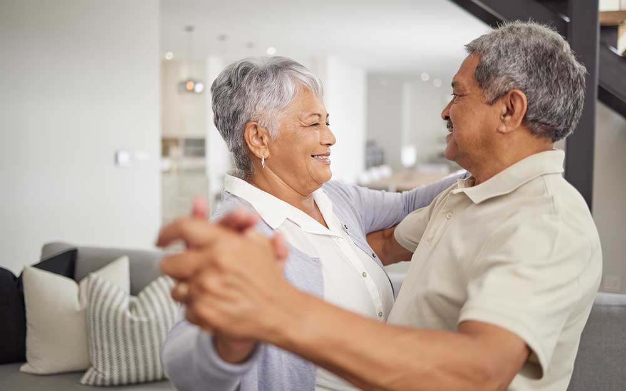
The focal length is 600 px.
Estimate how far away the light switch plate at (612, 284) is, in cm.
365.6
